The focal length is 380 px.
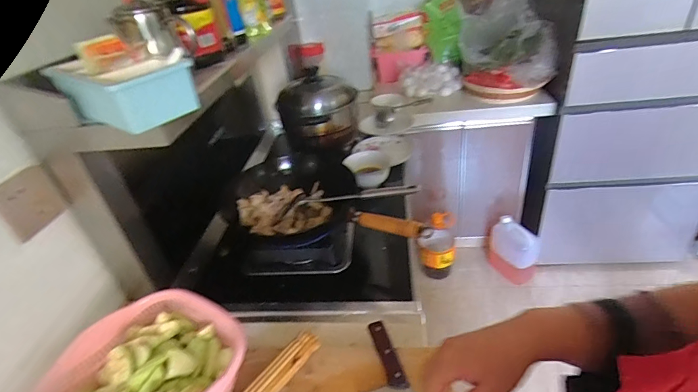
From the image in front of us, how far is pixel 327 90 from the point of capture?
43.43 inches

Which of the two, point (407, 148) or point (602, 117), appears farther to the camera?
point (602, 117)

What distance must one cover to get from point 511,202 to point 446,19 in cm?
86.8

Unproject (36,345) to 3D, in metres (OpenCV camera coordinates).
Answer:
(-0.484, 0.231, 0.584)

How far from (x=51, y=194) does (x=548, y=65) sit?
1.50 meters

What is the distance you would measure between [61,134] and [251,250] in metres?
0.42

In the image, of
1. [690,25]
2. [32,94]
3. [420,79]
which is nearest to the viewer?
[32,94]

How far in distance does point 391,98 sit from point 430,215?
0.53 meters

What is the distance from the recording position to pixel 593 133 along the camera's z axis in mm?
1433

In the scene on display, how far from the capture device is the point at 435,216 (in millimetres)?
1663

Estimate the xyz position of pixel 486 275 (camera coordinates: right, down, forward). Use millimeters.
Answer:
(643, 371, 1764)

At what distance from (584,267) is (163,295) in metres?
1.68

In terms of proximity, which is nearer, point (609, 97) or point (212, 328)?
point (212, 328)

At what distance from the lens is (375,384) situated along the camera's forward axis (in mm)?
608

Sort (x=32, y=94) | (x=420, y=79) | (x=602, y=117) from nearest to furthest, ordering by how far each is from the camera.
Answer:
1. (x=32, y=94)
2. (x=602, y=117)
3. (x=420, y=79)

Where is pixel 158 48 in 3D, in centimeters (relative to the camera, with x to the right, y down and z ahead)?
(-32.7, -25.4, 64.8)

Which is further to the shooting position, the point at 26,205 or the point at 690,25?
the point at 690,25

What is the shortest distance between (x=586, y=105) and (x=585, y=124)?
8.4cm

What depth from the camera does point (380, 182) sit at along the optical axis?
107.3 centimetres

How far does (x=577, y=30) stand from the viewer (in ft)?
4.31

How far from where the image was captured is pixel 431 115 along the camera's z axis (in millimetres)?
1507

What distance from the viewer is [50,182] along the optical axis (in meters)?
0.61

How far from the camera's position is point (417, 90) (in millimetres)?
1634
